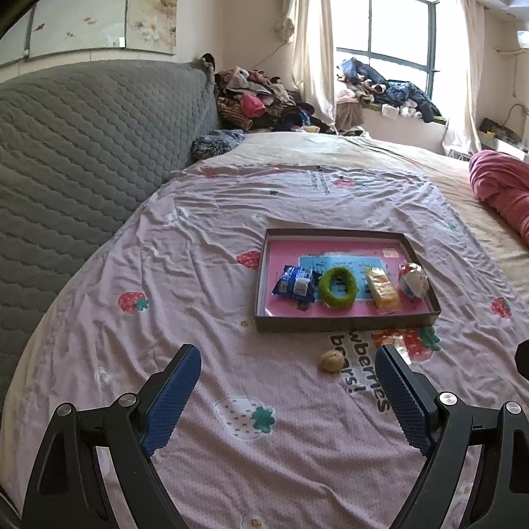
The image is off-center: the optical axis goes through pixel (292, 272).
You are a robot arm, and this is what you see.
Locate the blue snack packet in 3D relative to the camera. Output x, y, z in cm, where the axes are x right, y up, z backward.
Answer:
(1.2, -0.8, -40.6)
